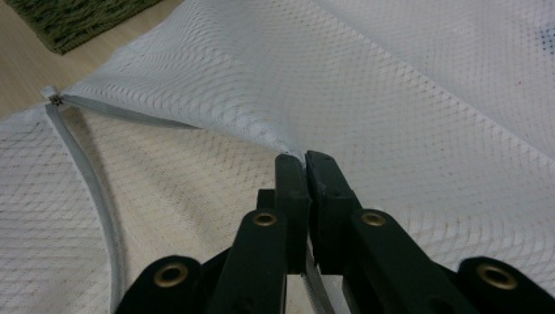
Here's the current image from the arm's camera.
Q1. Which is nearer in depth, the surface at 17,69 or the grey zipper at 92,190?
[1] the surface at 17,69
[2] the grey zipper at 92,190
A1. 2

